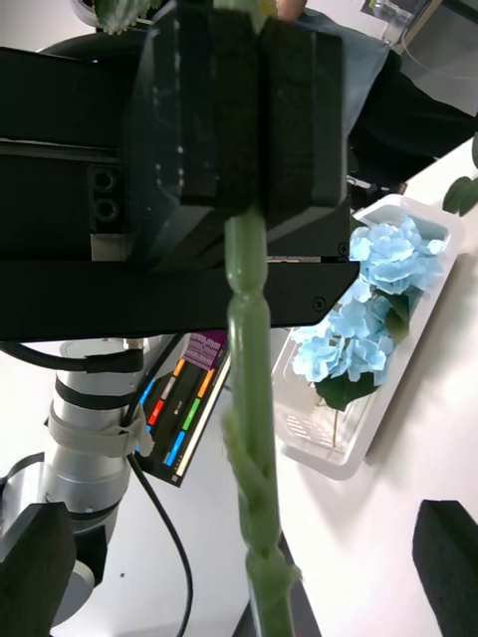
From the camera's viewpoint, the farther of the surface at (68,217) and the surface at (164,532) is the surface at (164,532).
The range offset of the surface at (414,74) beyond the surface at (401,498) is 72.6 in.
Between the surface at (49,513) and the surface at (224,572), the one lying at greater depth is the surface at (224,572).
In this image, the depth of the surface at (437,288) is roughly 19.0 in.
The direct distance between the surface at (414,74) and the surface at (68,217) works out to 110.7 in.
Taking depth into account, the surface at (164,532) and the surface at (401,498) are 92.1 in apart.
